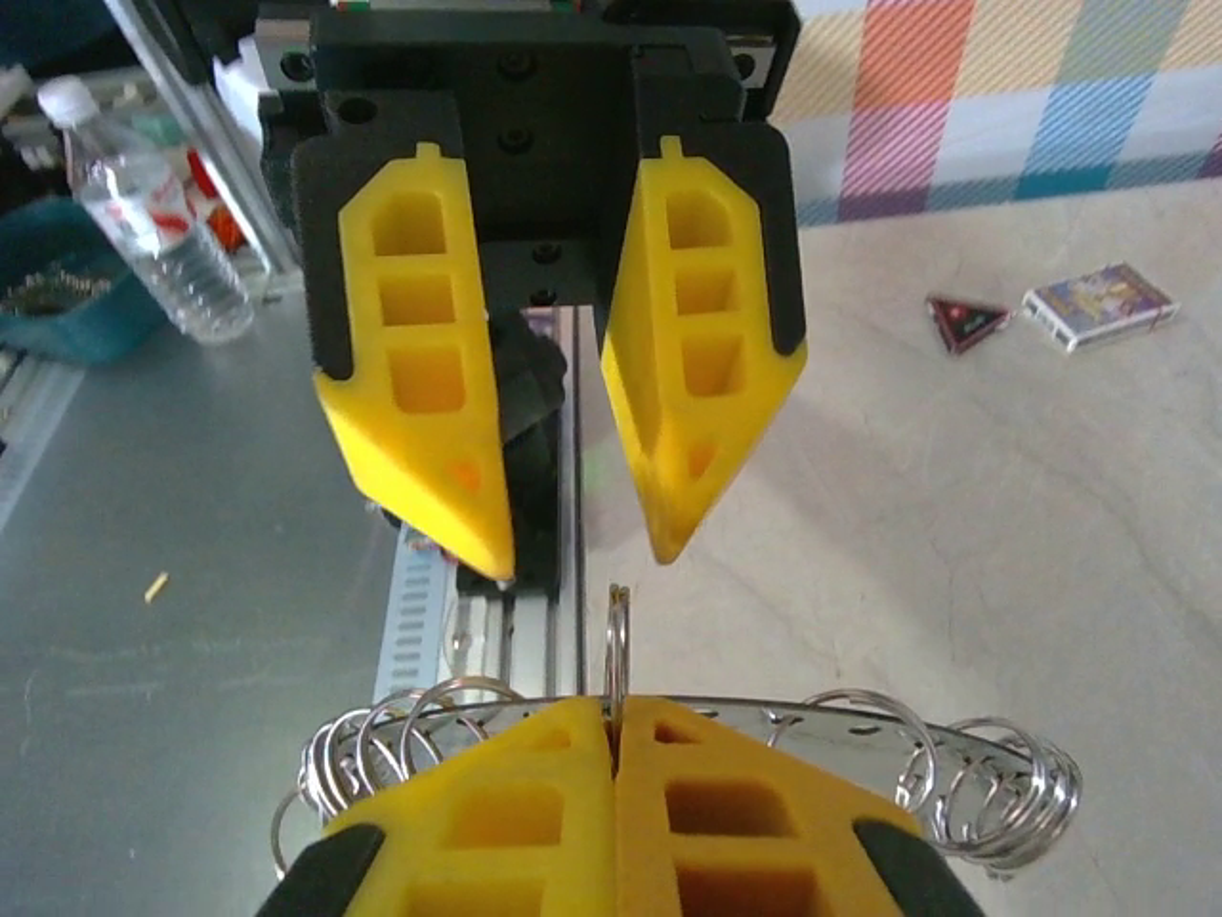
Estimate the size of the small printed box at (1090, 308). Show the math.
Actual size ≈ 9.2 cm
Opposite edges: (1040, 323), (1159, 289)
Size in the image = √((1159 − 1040)² + (323 − 289)²) = 124 px
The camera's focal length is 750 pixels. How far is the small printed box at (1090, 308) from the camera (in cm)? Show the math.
Distance = focal length × actual size ÷ size in the image = 750 × 9.2 ÷ 124 = 55.6 cm
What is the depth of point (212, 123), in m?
0.639
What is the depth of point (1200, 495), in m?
0.484
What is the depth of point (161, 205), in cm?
59.1
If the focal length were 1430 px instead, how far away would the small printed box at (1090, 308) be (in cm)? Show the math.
Distance = focal length × actual size ÷ size in the image = 1430 × 9.2 ÷ 124 = 106.1 cm
